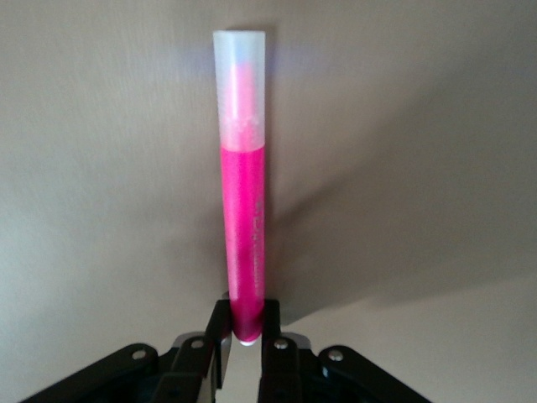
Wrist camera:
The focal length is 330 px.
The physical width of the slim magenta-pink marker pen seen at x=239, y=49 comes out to 1.5cm.
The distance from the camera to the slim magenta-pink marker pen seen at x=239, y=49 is 9.5cm.
